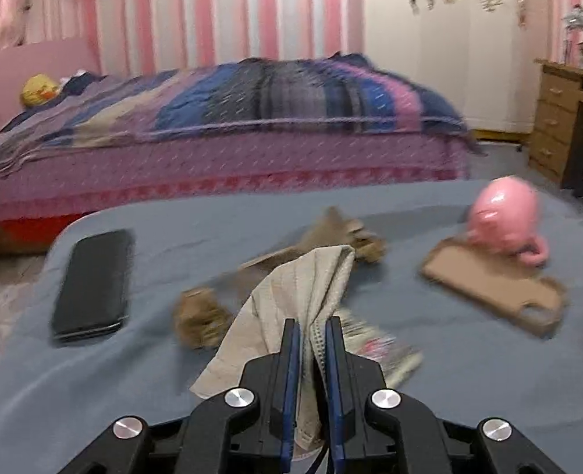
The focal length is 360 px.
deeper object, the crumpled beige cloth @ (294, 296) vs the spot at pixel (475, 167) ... spot at pixel (475, 167)
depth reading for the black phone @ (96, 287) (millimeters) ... 315
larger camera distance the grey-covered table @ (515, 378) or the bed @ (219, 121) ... bed
